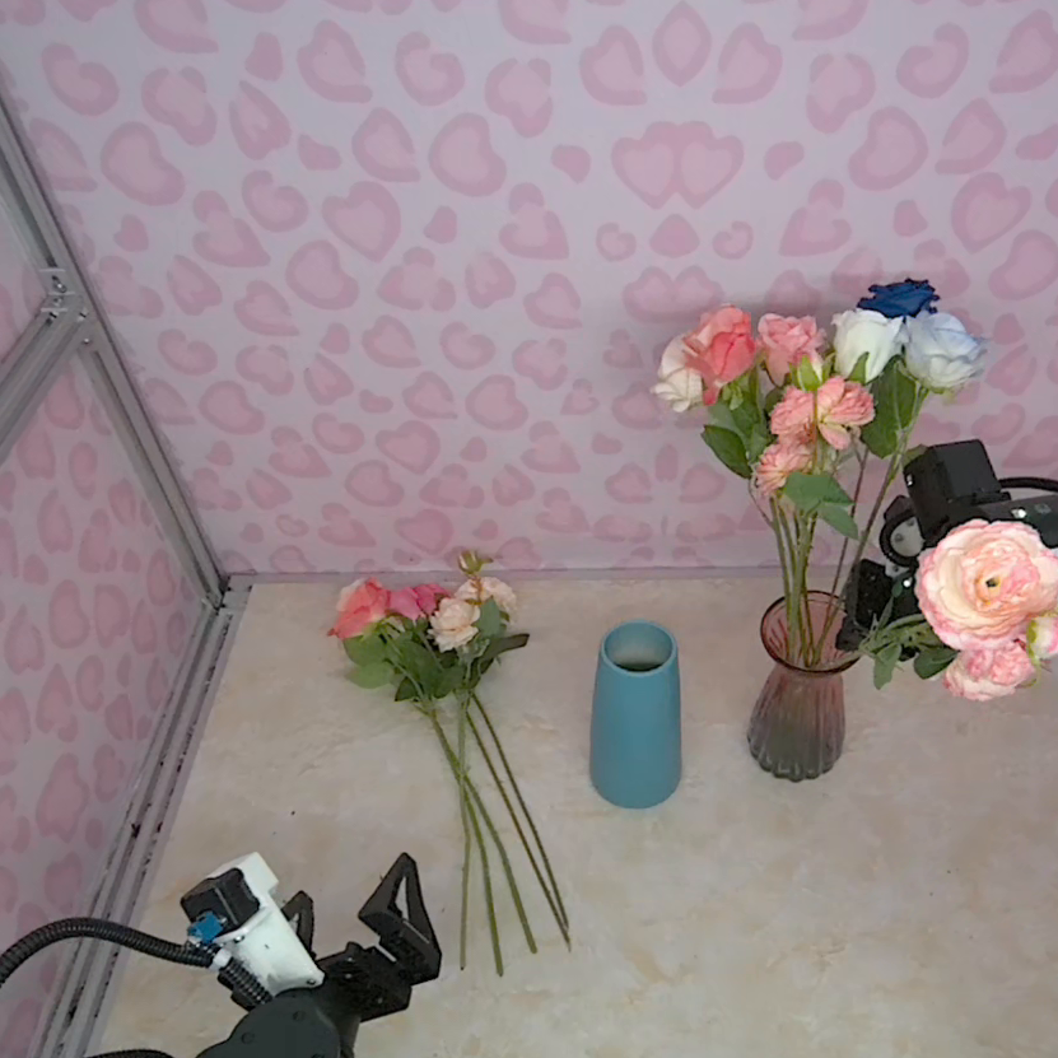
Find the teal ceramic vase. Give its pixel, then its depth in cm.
(635, 725), 93.3 cm
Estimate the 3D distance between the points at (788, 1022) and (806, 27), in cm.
87.2
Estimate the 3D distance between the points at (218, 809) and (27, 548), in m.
0.321
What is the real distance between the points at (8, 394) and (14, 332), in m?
0.094
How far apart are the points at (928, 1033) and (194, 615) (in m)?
1.006
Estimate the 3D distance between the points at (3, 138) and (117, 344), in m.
0.213
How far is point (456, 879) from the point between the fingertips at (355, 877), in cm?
25.7
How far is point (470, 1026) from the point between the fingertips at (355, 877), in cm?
25.8
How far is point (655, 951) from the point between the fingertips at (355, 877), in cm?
34.0
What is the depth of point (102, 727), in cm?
104.6
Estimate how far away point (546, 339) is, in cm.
102.1
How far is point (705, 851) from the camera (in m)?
0.987
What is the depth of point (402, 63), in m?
0.828
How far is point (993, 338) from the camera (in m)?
1.021
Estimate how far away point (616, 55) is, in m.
0.824
